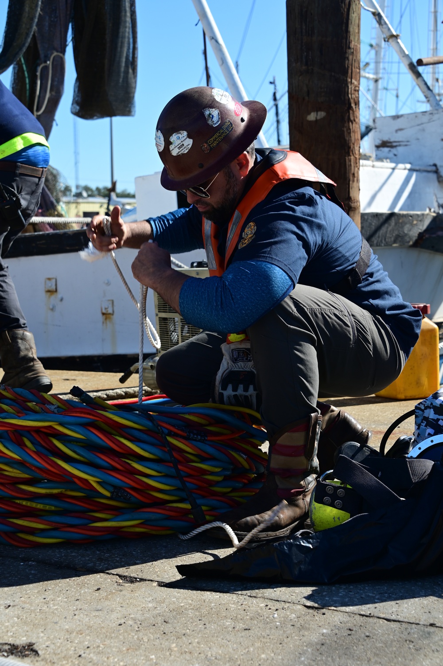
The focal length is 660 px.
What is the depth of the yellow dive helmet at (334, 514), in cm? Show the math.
Edges: (321, 477), (321, 530)
True size: about 14.0 cm
Apparent size = 530 - 477 = 53 px
Distance from the camera = focal length * true size / apparent size = 660 * 14.0 / 53 = 174.3 cm
